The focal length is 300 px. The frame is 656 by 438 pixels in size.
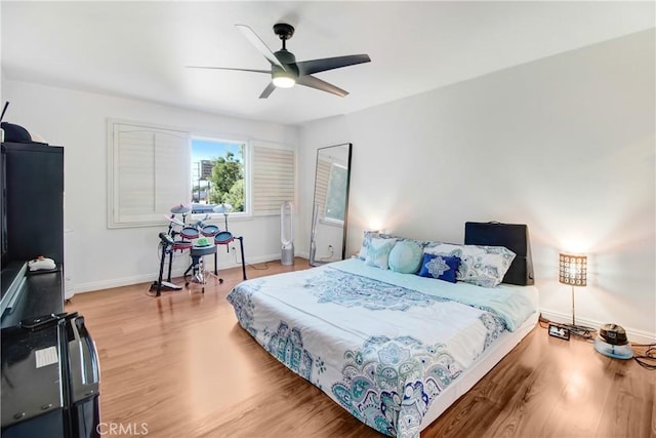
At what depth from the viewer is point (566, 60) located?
9.41 ft

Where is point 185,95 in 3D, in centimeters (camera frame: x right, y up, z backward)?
(-188, 162, -398)

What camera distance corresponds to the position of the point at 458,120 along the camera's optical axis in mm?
3641

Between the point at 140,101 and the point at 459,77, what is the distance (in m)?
4.14

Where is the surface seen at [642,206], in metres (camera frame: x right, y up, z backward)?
(2.65, 0.10, -2.55)

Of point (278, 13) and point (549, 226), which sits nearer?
point (278, 13)

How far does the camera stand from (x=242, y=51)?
276 cm

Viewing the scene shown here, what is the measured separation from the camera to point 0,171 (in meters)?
1.66

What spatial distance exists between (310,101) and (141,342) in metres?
3.46

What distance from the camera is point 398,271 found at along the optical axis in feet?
11.0

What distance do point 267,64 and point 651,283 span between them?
3.96 m

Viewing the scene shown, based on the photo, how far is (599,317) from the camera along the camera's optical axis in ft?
9.16

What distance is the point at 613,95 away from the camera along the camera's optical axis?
2.65 meters

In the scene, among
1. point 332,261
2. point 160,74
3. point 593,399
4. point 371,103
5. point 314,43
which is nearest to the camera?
point 593,399

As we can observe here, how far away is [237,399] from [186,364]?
0.64 metres

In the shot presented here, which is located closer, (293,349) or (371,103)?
(293,349)

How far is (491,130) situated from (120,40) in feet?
12.1

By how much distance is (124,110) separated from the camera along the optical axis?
409cm

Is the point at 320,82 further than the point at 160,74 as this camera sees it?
No

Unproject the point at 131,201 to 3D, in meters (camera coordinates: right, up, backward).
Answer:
(-2.74, 0.24, -4.23)

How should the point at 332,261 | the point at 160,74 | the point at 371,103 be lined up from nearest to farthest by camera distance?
the point at 160,74 → the point at 371,103 → the point at 332,261

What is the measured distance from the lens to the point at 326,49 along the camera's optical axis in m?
2.72

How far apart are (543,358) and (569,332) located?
57 centimetres
